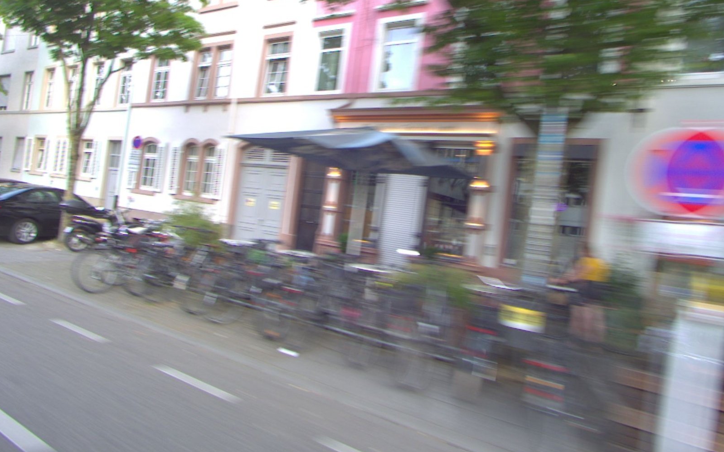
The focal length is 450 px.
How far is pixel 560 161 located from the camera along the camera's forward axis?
5244 millimetres

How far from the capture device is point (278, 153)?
7.49 metres

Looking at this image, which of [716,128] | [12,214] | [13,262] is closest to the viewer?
[716,128]

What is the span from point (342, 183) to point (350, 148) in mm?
6671

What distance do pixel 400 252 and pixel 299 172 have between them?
408cm

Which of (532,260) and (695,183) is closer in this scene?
(695,183)

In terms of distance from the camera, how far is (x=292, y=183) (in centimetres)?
1333

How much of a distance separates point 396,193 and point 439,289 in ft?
20.7

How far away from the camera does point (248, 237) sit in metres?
14.5

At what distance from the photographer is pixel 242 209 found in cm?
1476

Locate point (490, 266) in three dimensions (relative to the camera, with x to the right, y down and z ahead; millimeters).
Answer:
(2912, 885, 10114)

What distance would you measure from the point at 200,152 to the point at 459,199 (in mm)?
9189

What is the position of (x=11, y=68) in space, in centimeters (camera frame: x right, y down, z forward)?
(-1883, -814, 2425)

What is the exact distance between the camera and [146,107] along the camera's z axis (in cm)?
1744

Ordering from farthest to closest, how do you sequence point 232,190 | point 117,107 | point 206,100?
point 117,107, point 206,100, point 232,190

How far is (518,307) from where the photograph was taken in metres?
4.55

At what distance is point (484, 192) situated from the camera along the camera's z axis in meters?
10.1

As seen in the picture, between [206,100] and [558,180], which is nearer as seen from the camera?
[558,180]

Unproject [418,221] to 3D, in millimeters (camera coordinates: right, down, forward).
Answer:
(1380, -108, 10959)

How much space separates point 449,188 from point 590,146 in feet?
23.1

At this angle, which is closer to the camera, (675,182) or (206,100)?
(675,182)

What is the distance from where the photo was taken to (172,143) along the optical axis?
16511 millimetres

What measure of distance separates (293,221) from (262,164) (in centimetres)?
234
